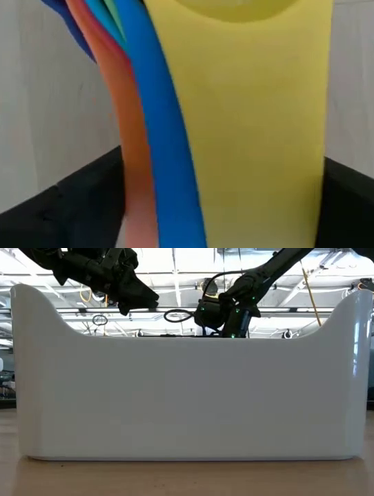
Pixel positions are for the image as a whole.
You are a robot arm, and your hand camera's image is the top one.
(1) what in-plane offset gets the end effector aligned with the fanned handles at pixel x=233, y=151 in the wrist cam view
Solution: right: 4 millimeters; up: 16 millimeters
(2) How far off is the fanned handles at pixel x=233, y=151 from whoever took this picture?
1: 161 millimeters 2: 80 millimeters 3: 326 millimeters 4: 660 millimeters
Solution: 2
